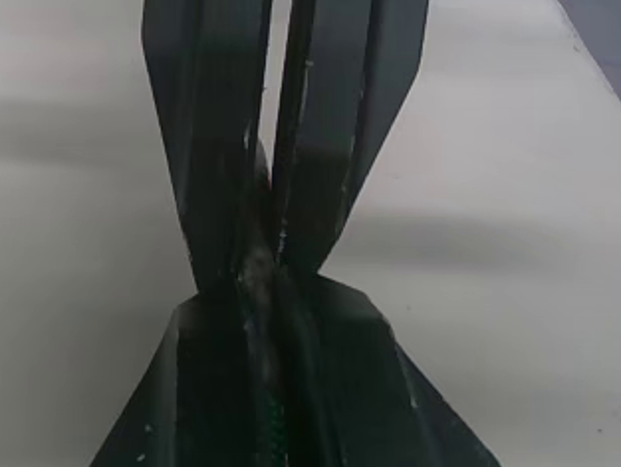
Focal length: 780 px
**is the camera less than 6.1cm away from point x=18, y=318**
No

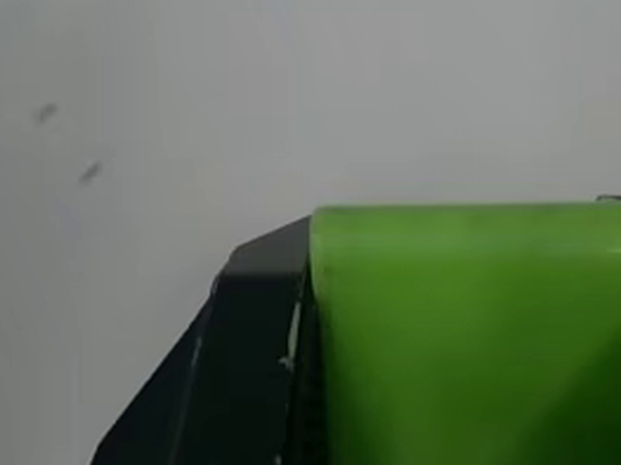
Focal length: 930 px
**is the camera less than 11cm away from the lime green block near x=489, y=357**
Yes

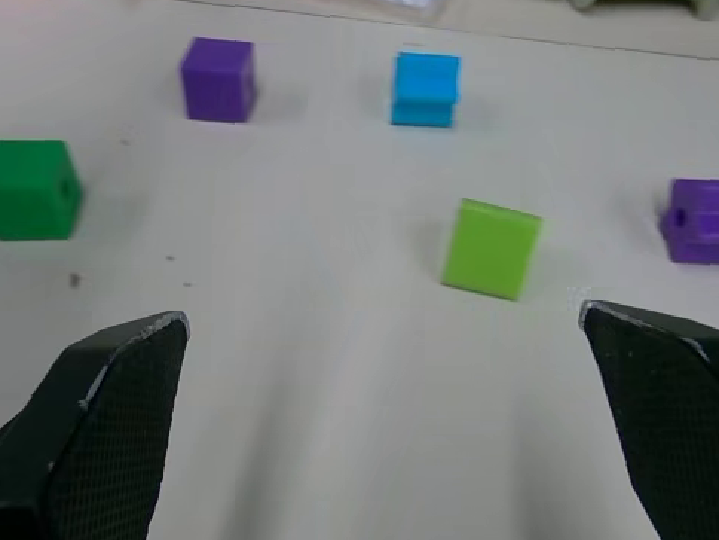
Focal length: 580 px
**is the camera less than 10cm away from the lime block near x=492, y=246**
No

